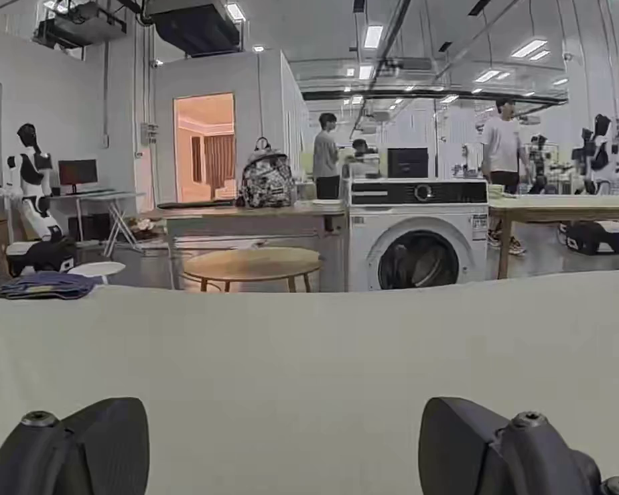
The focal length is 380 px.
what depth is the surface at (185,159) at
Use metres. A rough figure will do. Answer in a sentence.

The estimated depth of the surface at (185,159) from the camera is 6.6 m.

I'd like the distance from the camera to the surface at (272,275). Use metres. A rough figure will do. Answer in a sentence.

The distance from the camera to the surface at (272,275) is 1.7 m.

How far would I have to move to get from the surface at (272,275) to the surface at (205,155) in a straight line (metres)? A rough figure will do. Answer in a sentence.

The Euclidean distance from the surface at (272,275) to the surface at (205,155) measures 5.5 m.

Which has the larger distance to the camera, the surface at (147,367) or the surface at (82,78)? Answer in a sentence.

Of the surface at (147,367) and the surface at (82,78), the more distant from the viewpoint is the surface at (82,78).

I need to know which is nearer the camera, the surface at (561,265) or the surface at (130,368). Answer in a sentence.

In the comparison between the surface at (561,265) and the surface at (130,368), the closer to the camera is the surface at (130,368).

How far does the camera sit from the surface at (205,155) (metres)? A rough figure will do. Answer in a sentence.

The distance between the lens and the surface at (205,155) is 6.6 m.

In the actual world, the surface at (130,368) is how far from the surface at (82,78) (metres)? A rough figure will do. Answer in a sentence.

The estimated distance from the surface at (82,78) to the surface at (130,368) is 6.4 m.

